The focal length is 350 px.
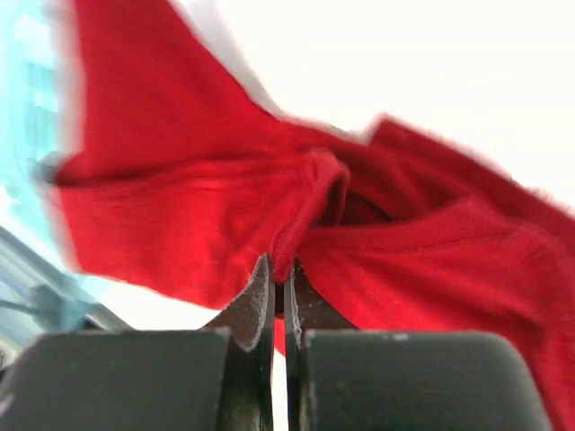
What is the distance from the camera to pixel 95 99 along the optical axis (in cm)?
17.1

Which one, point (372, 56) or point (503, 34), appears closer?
point (503, 34)

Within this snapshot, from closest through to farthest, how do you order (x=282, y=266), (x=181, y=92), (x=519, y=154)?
1. (x=282, y=266)
2. (x=519, y=154)
3. (x=181, y=92)

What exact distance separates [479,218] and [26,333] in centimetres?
58.4

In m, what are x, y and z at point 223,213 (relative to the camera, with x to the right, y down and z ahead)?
(-0.035, -0.002, 0.198)

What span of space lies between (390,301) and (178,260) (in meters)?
0.124

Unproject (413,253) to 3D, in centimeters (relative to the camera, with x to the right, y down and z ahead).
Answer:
(6.3, 1.8, 17.1)

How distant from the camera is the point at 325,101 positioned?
186 mm

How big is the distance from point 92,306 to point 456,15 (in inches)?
16.39

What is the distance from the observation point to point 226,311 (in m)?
0.090

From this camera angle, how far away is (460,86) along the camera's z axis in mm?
157

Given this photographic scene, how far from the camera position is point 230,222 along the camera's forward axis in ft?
0.657

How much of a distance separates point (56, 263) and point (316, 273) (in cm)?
33.5

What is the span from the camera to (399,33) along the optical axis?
0.523ft

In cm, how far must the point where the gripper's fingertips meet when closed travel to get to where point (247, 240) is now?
5.8

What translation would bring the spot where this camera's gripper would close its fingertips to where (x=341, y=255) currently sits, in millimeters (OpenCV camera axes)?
(31, -1, 33)

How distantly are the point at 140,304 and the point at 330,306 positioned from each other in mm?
301

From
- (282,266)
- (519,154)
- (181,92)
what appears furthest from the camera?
(181,92)

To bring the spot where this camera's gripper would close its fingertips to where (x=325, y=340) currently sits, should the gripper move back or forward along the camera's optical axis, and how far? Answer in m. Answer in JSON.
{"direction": "back", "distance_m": 0.116}

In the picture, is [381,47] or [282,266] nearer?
[282,266]

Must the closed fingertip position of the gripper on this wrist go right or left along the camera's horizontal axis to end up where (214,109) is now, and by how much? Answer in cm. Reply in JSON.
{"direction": "left", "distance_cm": 3.6}

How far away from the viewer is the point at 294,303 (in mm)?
94

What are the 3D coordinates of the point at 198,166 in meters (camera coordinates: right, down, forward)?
(-0.047, -0.027, 0.189)

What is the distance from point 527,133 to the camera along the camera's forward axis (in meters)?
0.153

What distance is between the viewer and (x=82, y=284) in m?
0.376

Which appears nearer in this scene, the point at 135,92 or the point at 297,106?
the point at 135,92

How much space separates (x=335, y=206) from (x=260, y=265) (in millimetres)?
63
